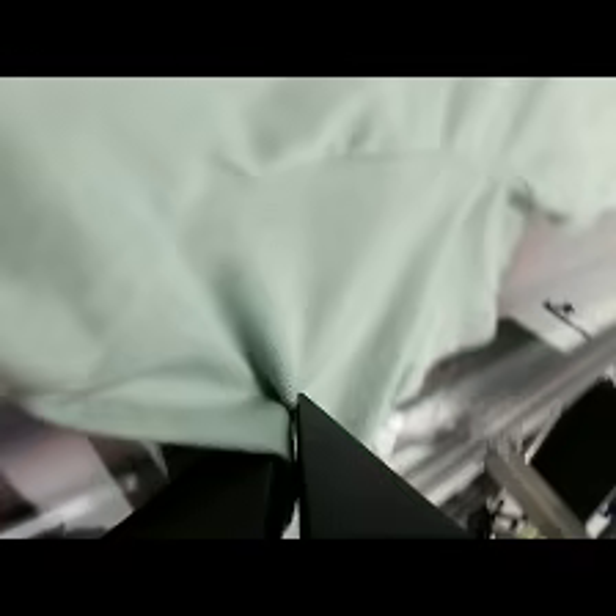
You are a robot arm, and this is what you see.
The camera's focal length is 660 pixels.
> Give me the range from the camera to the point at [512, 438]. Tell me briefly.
I'd estimate 49.1 cm.
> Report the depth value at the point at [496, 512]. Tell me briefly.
62.0 cm.
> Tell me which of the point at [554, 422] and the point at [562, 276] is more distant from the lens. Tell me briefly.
My answer is the point at [554, 422].
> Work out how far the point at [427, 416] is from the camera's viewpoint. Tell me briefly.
38.7 cm, roughly.
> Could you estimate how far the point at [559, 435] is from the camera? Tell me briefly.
The point at [559, 435] sits about 59.2 cm away.
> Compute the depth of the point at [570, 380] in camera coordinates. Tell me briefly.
Estimated at 57.2 cm.
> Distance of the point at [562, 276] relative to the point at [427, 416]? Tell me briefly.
My estimate is 12.9 cm.
